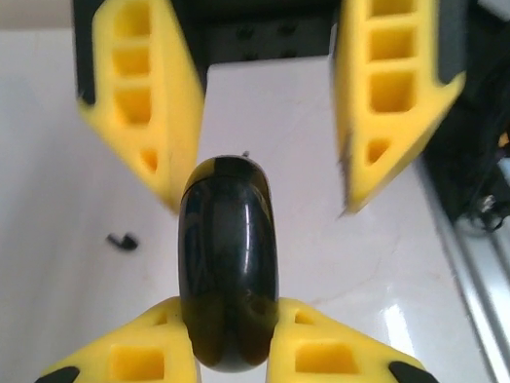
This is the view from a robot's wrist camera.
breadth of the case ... 1.9 centimeters
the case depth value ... 7.0 centimeters
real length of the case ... 4.4 centimeters
